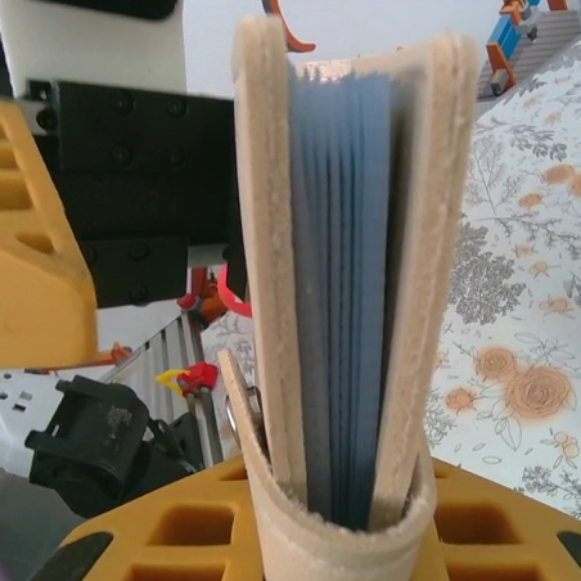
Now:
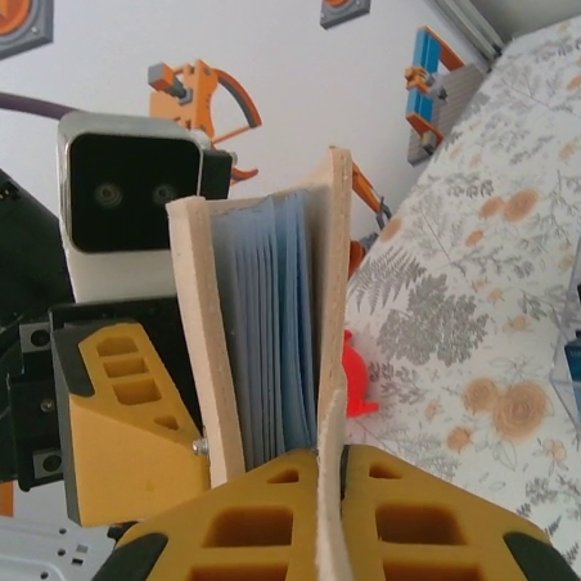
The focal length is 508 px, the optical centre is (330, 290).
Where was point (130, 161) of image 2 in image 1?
out of view
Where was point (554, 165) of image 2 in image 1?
out of view
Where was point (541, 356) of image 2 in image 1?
[576, 346]
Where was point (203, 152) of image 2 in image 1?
moved
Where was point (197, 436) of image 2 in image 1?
moved
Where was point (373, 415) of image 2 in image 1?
hidden
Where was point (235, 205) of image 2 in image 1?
moved
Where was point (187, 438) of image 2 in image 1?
moved
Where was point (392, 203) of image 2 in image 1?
hidden
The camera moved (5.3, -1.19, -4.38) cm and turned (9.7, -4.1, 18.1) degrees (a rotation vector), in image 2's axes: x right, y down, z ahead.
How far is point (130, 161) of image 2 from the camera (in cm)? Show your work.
Same point in image 1: out of view, so can't triangulate
Estimated depth ≈ 16.3 cm
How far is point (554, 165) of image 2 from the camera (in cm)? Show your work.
Same point in image 1: out of view, so can't triangulate
Estimated depth ≈ 49.3 cm
